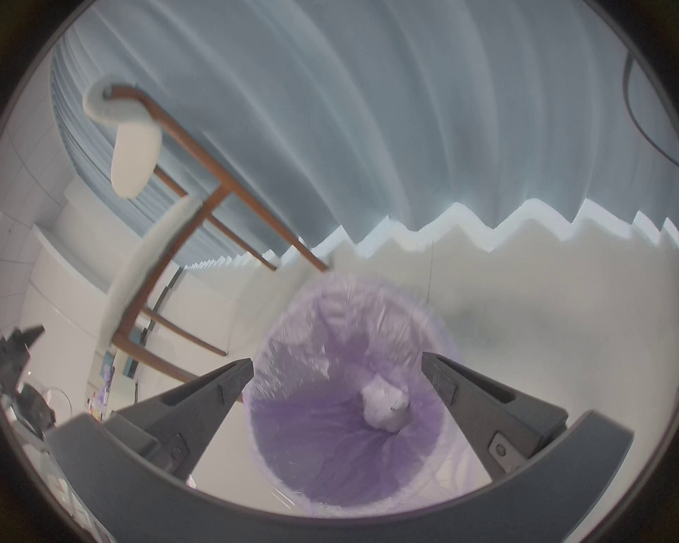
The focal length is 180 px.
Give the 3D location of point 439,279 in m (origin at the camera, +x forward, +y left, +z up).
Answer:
(0.394, -0.234, -0.019)

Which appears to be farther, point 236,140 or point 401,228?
point 401,228

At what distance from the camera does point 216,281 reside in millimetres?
1206

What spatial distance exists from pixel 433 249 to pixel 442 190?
154 millimetres

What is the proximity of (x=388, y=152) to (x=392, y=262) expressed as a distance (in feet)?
0.929

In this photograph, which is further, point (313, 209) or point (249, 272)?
point (249, 272)

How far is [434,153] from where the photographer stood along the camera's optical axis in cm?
32.8

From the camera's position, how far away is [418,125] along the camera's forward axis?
0.280 meters

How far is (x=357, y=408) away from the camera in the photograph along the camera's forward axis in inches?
9.29

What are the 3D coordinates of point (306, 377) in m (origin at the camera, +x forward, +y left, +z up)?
(0.204, 0.039, -0.129)

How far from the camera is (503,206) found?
0.299 meters

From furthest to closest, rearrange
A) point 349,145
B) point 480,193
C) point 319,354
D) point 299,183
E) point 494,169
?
point 299,183, point 349,145, point 480,193, point 494,169, point 319,354

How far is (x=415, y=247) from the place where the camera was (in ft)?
1.585

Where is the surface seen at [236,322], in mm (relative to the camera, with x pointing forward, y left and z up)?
(746, 462, -231)

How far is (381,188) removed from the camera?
0.454 meters

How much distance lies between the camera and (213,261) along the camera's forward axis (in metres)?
1.456

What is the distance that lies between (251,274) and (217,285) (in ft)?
1.506

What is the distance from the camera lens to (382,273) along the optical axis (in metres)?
0.496

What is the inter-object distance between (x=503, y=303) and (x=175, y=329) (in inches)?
36.87

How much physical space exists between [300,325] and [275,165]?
0.482 metres

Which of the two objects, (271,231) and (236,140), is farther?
(271,231)

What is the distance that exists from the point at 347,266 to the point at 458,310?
0.346 meters

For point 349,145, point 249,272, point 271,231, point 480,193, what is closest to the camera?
point 480,193
